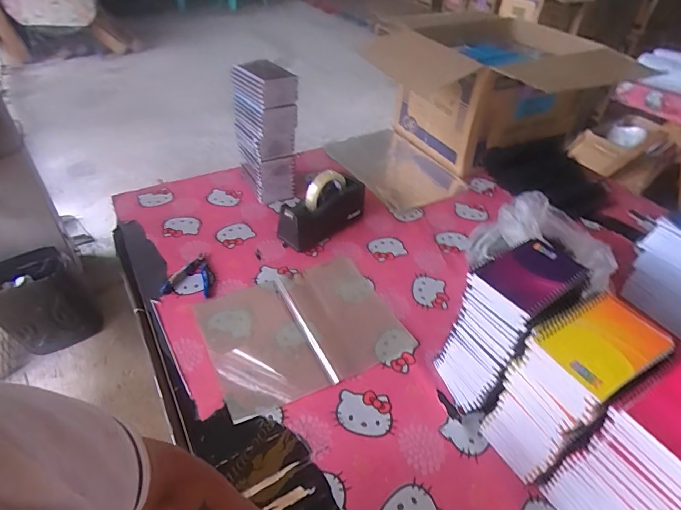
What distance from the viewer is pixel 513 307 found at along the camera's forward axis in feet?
1.611

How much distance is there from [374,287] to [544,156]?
677 mm

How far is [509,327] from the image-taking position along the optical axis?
51.4 centimetres

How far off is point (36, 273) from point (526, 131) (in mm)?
1910

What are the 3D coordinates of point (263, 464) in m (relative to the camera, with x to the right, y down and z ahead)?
(-0.105, 0.285, 0.573)

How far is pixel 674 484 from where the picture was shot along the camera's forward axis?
392 millimetres

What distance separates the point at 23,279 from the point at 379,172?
4.921 ft

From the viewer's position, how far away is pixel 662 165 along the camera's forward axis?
2.228m

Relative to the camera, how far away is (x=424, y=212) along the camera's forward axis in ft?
3.399

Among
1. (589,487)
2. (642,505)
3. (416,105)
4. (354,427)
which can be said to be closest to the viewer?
(642,505)

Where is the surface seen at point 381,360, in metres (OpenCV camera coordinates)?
(0.069, 0.177, 0.706)

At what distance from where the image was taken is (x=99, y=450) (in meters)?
0.291

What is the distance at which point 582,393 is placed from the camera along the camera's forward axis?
435 millimetres

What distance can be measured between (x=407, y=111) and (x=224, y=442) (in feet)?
3.617

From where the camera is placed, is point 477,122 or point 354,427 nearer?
point 354,427

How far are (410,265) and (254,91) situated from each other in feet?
1.645

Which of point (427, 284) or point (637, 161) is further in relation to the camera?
point (637, 161)

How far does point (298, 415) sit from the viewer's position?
24.54 inches

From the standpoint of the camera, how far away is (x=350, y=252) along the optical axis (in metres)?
0.920

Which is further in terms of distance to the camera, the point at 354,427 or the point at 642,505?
the point at 354,427

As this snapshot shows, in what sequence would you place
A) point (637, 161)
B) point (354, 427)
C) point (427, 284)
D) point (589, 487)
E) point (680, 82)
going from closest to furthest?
point (589, 487), point (354, 427), point (427, 284), point (680, 82), point (637, 161)

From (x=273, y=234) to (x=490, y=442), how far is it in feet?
1.909

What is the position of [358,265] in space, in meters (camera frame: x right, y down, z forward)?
(0.037, 0.023, 0.888)
